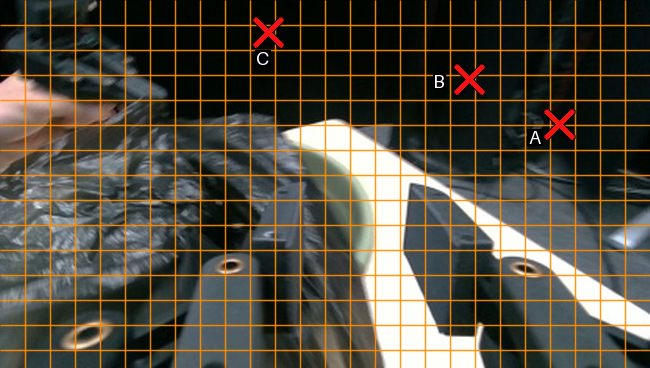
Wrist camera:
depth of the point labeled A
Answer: 1.86 m
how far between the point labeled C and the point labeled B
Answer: 0.90 m
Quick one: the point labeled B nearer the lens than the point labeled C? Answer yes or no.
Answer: no
